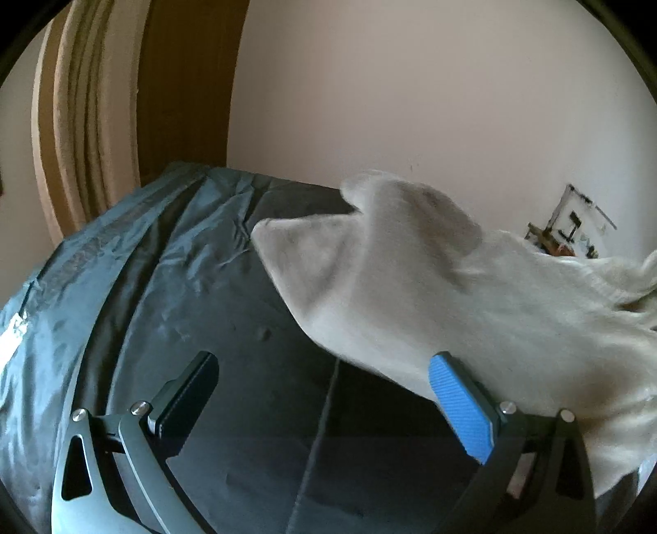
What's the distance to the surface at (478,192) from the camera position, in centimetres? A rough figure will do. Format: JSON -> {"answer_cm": 129}
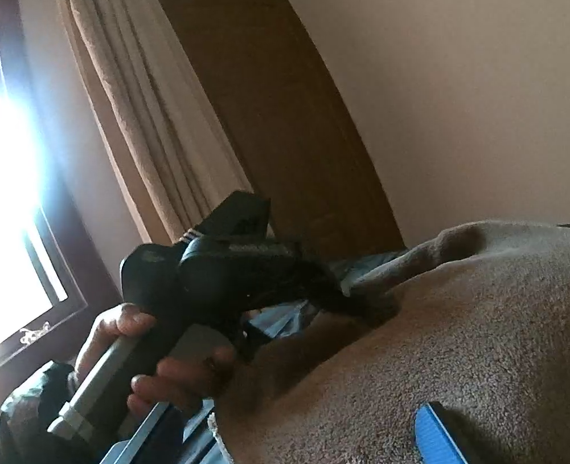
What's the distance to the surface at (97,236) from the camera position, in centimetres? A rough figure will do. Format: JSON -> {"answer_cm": 118}
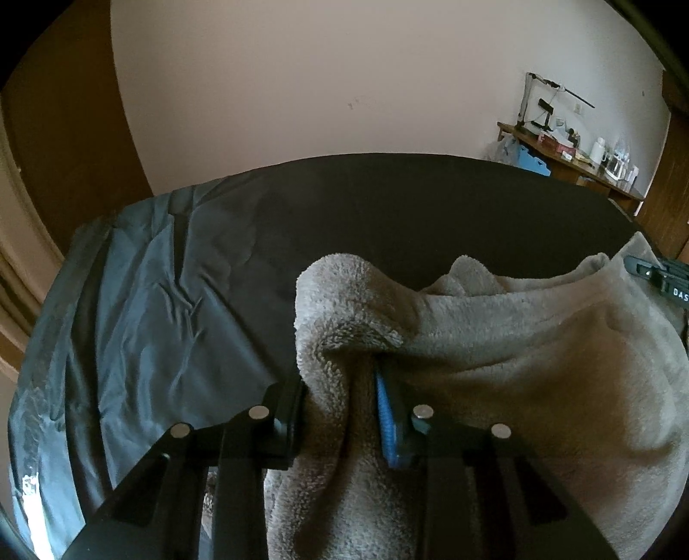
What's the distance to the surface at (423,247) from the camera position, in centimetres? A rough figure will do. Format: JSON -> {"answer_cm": 23}
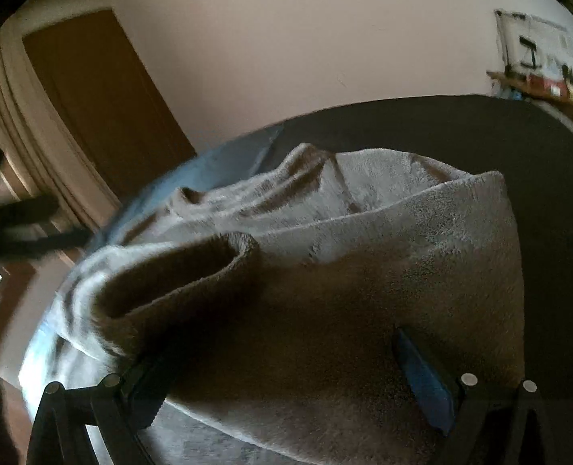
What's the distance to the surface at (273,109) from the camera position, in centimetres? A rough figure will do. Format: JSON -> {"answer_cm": 152}
